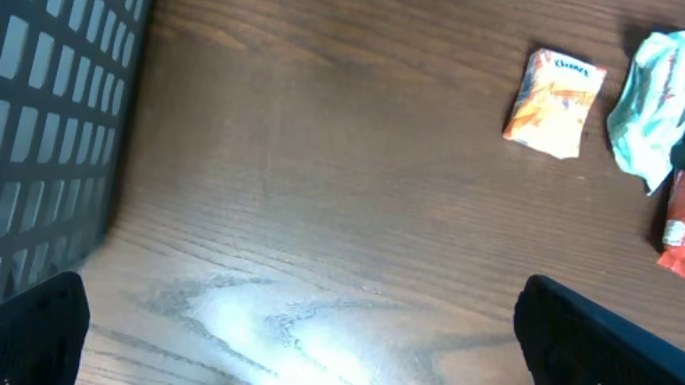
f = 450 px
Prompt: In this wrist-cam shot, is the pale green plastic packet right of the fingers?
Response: Yes

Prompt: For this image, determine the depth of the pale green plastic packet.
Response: Approx. 33.8 cm

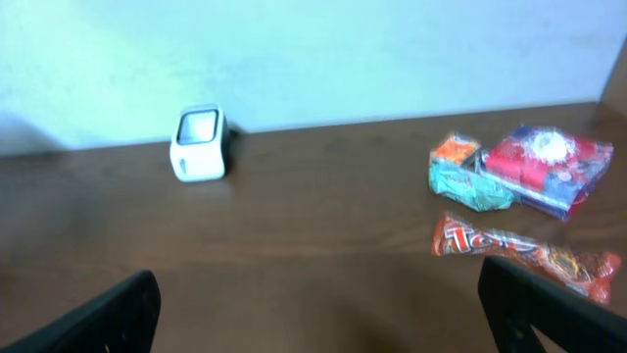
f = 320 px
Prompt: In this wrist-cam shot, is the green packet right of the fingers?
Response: Yes

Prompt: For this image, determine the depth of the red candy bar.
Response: Approx. 32.1 cm

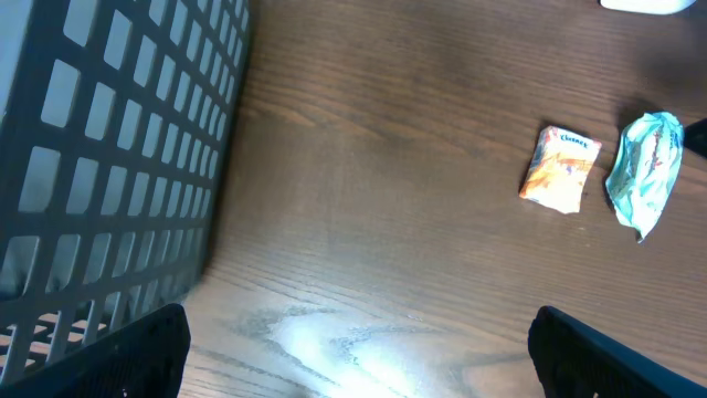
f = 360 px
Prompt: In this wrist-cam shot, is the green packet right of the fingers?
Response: Yes

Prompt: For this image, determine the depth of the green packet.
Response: Approx. 33.0 cm

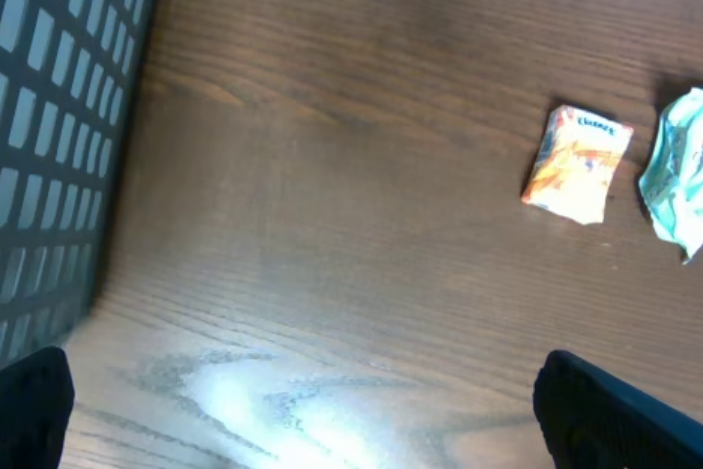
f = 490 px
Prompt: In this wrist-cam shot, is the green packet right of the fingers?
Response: Yes

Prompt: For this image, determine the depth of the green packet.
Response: Approx. 32.9 cm

